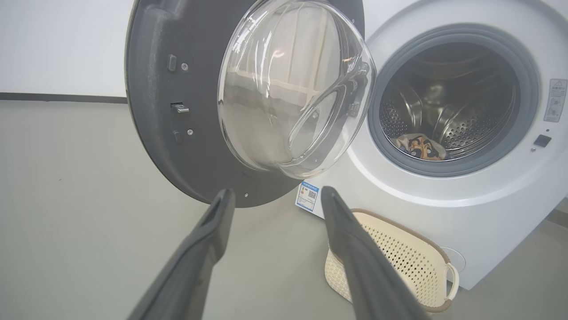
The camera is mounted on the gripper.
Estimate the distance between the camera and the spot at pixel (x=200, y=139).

Roughly 264 millimetres

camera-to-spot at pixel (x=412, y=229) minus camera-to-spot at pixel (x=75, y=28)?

Roughly -592 millimetres

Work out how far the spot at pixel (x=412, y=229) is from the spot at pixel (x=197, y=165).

Roughly 575 millimetres

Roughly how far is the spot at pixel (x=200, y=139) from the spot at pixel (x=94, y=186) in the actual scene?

Roughly 741 millimetres

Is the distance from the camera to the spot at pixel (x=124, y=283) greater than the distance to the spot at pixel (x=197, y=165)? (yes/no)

Yes

